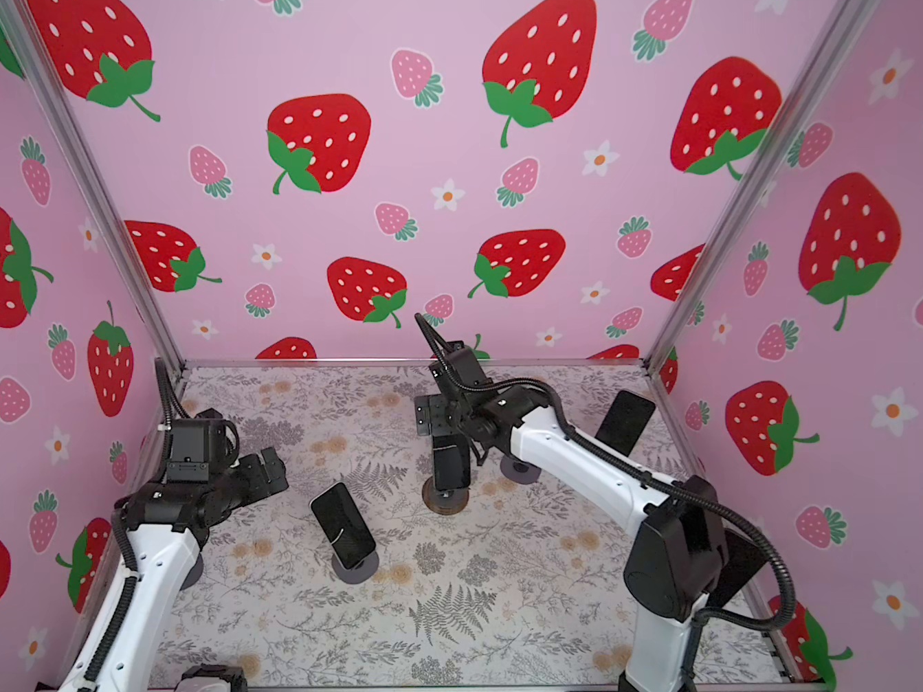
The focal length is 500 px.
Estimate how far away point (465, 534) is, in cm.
95.2
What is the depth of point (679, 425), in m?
1.177
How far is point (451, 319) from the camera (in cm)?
117.6
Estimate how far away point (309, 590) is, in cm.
88.5
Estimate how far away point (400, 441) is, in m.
1.095
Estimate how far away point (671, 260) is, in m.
1.064
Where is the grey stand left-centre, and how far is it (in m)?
(356, 574), 0.899 m
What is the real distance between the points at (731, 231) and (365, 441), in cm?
83.3
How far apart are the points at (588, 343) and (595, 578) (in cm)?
59.4
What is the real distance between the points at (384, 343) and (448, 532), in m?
0.499
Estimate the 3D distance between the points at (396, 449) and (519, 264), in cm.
47.5
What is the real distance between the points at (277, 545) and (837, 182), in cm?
108.7
